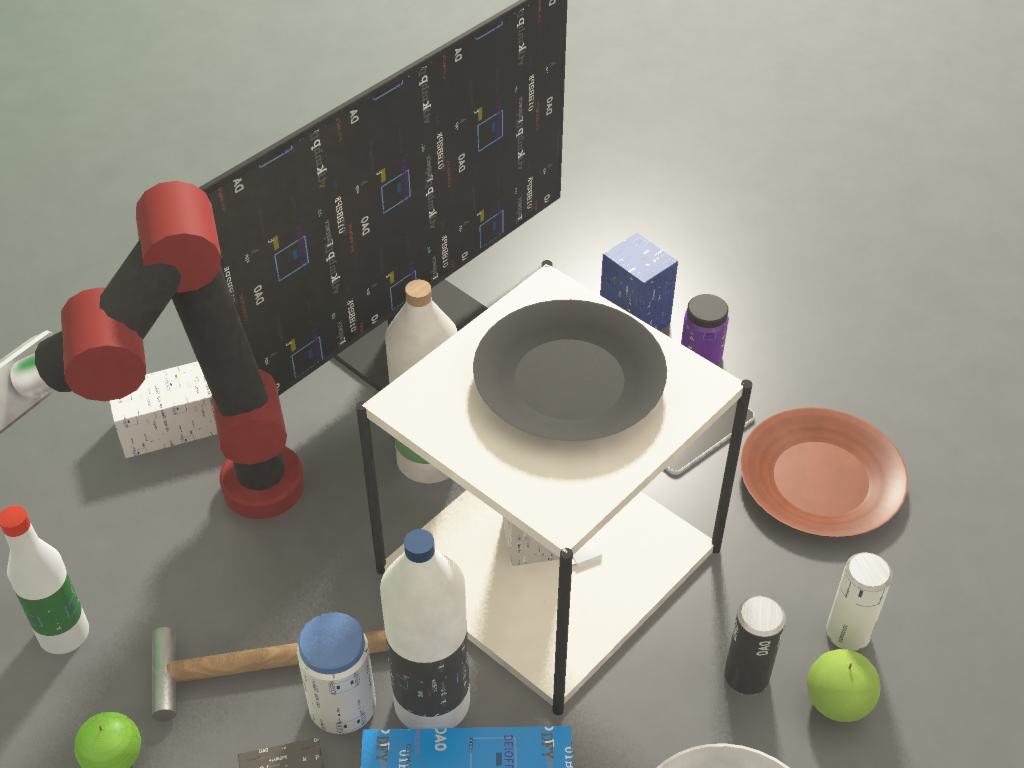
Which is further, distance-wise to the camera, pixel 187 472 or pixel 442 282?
pixel 442 282

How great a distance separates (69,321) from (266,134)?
96.0 cm

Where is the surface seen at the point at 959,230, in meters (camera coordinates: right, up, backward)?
(0.701, 0.241, -2.140)

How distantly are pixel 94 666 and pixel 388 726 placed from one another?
36.0 centimetres

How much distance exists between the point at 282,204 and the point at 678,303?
67.6cm

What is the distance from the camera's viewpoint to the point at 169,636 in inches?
63.44

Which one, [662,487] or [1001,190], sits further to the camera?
[1001,190]

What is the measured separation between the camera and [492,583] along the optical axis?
1.673m

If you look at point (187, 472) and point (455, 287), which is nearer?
point (187, 472)

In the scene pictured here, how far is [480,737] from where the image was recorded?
4.991 ft

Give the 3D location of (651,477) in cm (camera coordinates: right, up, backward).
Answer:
(14.5, -9.7, -141.9)

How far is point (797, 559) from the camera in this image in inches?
67.57

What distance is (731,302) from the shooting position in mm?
2030

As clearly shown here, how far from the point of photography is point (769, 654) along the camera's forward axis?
1.522 m

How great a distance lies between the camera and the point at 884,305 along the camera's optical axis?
202.6cm

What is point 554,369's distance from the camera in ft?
4.942

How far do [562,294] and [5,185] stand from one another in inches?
43.15
